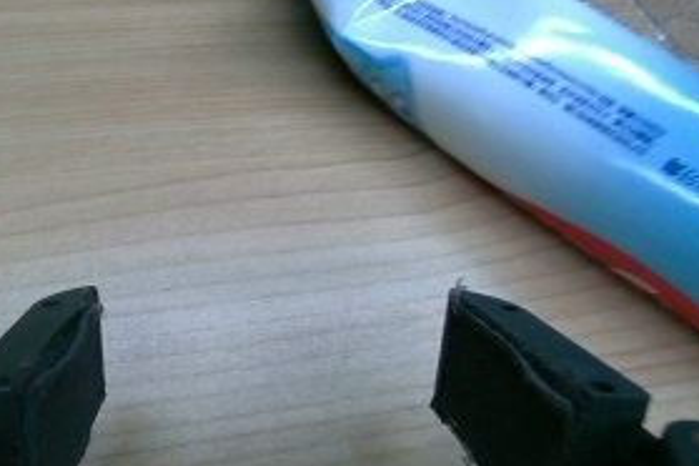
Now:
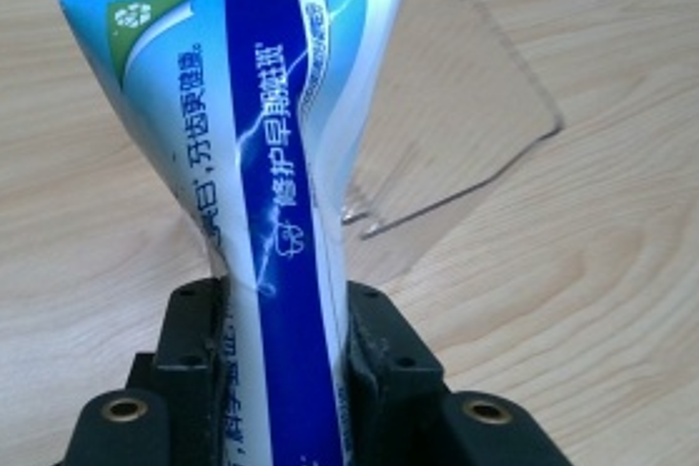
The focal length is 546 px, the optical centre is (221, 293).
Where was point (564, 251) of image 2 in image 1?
out of view
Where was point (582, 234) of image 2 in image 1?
out of view
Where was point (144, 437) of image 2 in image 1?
on the gripper
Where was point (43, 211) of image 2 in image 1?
out of view
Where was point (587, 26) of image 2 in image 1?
out of view
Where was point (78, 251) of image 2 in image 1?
out of view
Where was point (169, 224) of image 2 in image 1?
out of view
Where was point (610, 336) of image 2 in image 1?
out of view
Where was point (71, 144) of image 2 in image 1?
out of view
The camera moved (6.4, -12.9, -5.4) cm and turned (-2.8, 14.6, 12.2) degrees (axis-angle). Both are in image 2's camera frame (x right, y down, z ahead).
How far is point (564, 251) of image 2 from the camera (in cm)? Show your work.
Match in image 1: out of view, so can't triangulate
Depth ~ 30.6 cm
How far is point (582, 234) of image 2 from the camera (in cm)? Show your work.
Match in image 1: out of view, so can't triangulate
Depth ~ 31.4 cm
